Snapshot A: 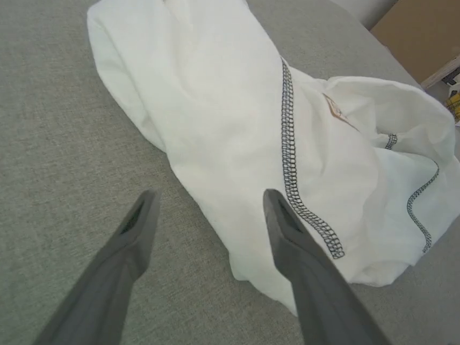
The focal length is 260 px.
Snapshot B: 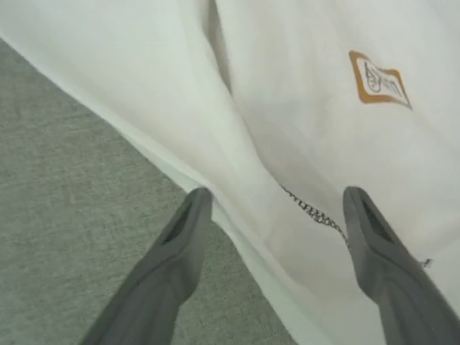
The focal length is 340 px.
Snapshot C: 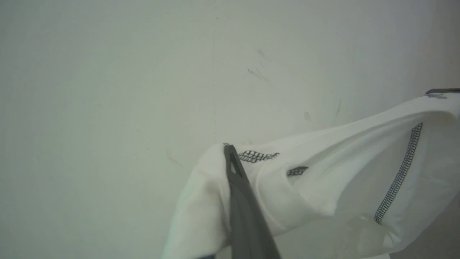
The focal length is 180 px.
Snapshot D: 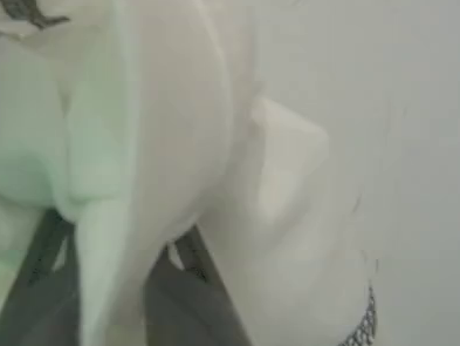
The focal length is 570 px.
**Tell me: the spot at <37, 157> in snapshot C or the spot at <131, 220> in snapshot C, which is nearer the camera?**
The spot at <37, 157> in snapshot C.

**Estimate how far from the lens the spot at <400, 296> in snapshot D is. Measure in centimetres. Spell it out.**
Fifty-nine centimetres.

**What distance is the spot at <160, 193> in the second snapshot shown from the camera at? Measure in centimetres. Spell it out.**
Thirteen centimetres.

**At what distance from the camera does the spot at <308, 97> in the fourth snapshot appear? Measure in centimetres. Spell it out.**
Forty-seven centimetres.

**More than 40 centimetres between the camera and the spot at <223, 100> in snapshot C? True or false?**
False.

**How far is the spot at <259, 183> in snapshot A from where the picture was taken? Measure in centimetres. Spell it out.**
Fifteen centimetres.

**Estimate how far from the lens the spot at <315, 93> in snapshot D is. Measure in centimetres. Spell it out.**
Forty-seven centimetres.

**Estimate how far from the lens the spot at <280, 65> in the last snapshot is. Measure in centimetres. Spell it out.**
Forty-five centimetres.

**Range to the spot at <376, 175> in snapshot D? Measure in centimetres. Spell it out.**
Fifty-three centimetres.

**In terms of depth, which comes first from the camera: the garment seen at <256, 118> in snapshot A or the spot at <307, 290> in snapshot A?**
The spot at <307, 290> in snapshot A.

